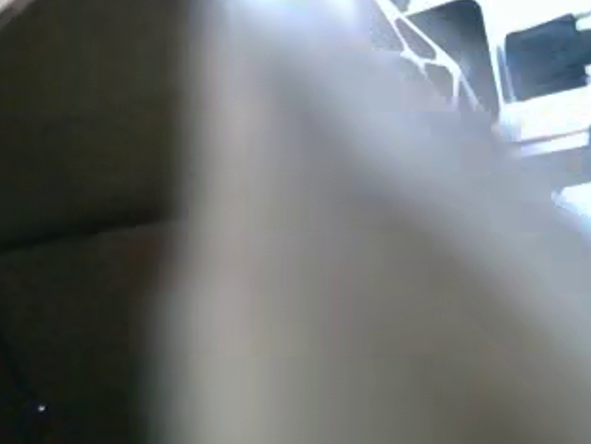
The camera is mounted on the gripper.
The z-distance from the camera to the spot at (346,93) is 5.5 in.
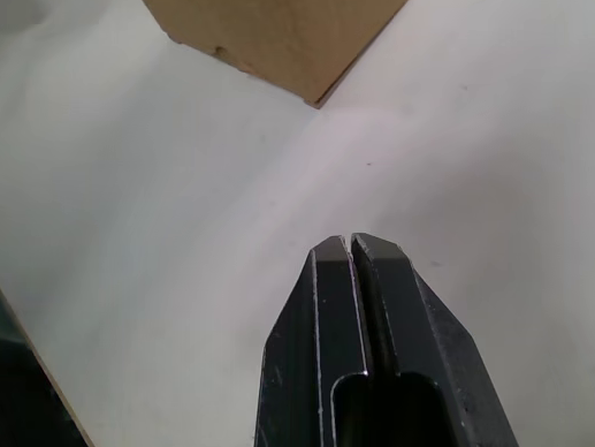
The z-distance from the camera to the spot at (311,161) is 6.2 in.
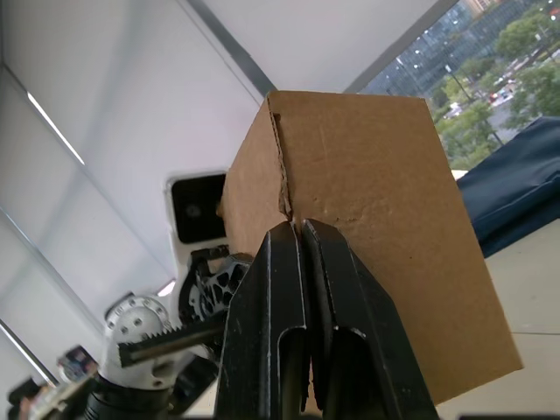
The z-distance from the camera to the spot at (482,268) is 4.8 in.
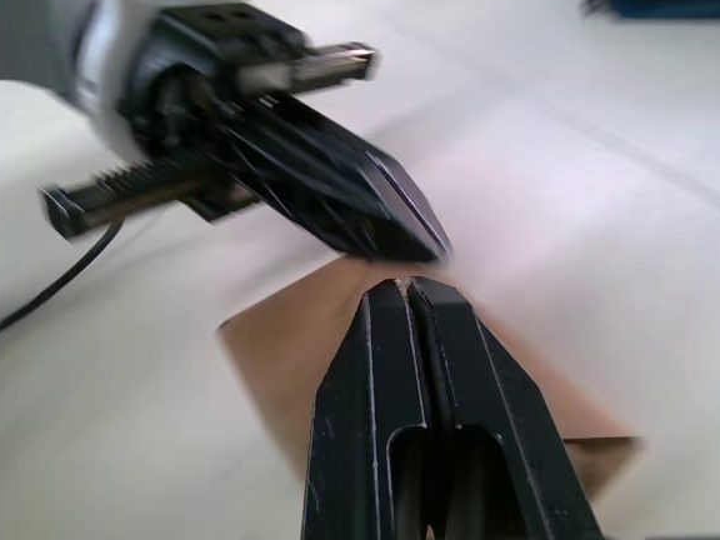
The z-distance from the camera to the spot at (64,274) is 10.2 in.
